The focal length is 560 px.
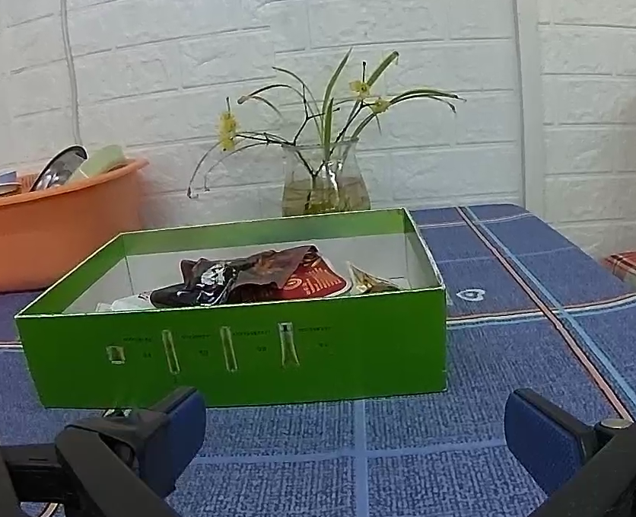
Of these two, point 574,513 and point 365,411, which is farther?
point 365,411

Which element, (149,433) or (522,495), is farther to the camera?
(522,495)

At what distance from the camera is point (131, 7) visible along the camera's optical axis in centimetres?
74.3

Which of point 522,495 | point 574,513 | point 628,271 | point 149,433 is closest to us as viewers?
point 574,513

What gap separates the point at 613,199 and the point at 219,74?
61.8 centimetres

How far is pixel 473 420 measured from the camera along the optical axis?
305 millimetres

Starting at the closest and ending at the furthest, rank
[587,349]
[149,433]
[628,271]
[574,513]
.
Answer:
[574,513] → [149,433] → [587,349] → [628,271]

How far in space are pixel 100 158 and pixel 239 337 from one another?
1.273ft

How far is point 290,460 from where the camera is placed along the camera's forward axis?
0.290 m

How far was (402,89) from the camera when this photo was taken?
76.3 cm

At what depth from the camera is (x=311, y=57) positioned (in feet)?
2.481

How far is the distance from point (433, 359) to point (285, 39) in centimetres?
56.7

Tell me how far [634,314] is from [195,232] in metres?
0.389

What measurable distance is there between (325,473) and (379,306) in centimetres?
9.8

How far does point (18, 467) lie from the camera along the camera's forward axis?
7.9cm

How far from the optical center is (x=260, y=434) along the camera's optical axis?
12.47 inches

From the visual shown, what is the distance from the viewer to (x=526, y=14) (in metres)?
0.714

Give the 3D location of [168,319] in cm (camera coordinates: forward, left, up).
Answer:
(32.7, 8.8, -3.6)

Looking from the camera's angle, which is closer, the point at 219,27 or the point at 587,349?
the point at 587,349

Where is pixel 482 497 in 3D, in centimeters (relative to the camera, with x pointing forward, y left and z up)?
(24.2, -7.6, -11.3)

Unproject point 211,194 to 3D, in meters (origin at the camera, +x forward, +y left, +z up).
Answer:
(0.821, 0.156, 0.093)

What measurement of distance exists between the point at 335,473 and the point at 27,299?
0.468m

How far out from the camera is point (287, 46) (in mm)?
753
